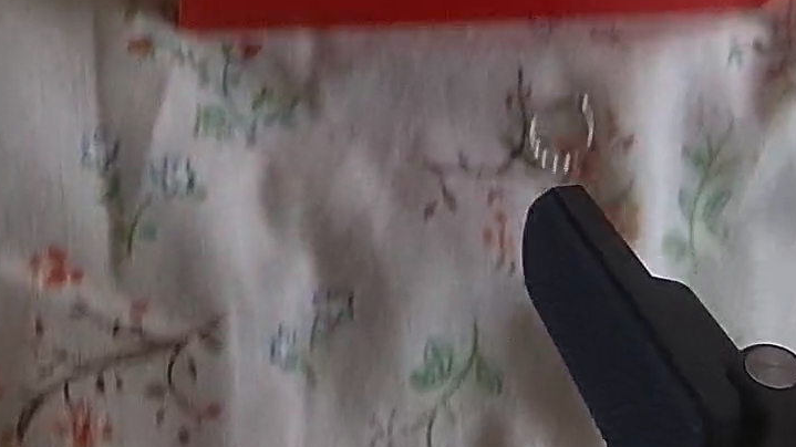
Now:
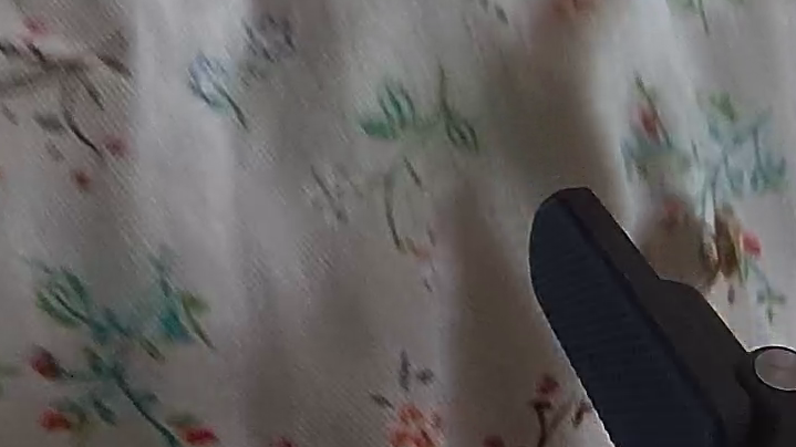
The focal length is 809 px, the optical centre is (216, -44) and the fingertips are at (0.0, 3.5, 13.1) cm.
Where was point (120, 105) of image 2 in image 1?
[214, 378]
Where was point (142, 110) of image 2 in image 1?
[231, 378]
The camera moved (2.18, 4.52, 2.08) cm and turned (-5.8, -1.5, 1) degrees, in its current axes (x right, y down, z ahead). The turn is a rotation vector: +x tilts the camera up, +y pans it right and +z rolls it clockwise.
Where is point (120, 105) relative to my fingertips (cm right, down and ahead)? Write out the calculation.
Match in image 1: (214, 378)
Lens distortion: too large to triangulate
Estimated depth: about 14.3 cm
Right of the camera = (x - centre x) * depth / focal length = (120 - 216) * 14.3 / 809 = -1.7 cm
Down from the camera = (y - centre y) * depth / focal length = (105 - (-44)) * 14.3 / 809 = 2.6 cm
Offset = (right, down, depth) - fingertips = (-1.7, 2.6, 14.3) - (0.0, 3.5, 13.1) = (-1.7, -0.9, 1.2) cm
Between the fingers? maybe
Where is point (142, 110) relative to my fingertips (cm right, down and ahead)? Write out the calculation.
Match in image 1: (231, 378)
Lens distortion: too large to triangulate
Estimated depth: about 14.2 cm
Right of the camera = (x - centre x) * depth / focal length = (142 - 216) * 14.2 / 809 = -1.3 cm
Down from the camera = (y - centre y) * depth / focal length = (110 - (-44)) * 14.2 / 809 = 2.7 cm
Offset = (right, down, depth) - fingertips = (-1.3, 2.7, 14.2) - (0.0, 3.5, 13.1) = (-1.3, -0.8, 1.1) cm
Between the fingers? maybe
